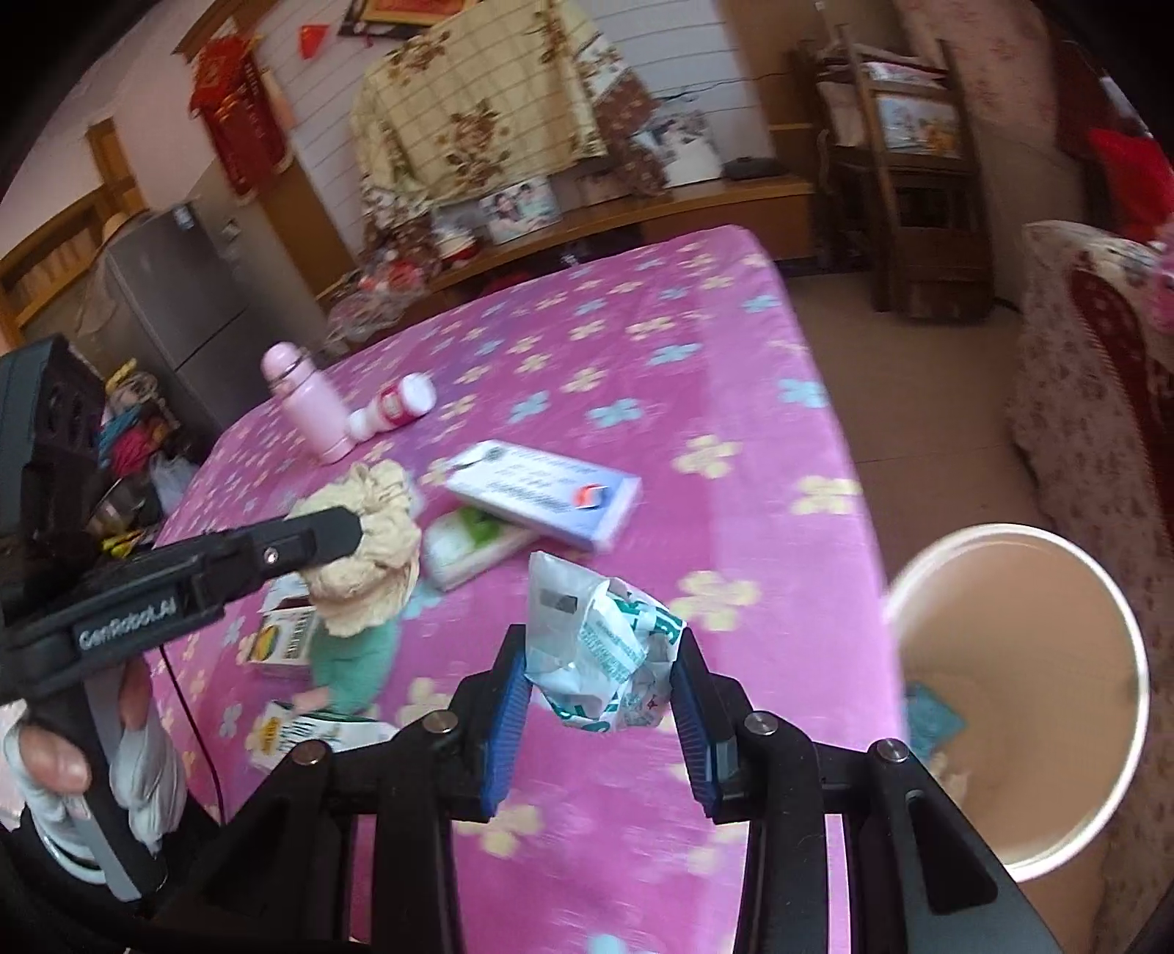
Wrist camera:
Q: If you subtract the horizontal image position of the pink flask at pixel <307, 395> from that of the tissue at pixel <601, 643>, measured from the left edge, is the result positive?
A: Yes.
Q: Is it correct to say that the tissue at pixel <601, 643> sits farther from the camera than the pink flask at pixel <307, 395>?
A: No.
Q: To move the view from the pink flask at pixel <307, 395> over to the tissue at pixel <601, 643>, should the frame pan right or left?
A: Right.
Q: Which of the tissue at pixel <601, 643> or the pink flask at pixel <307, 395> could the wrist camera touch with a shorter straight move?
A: The tissue.
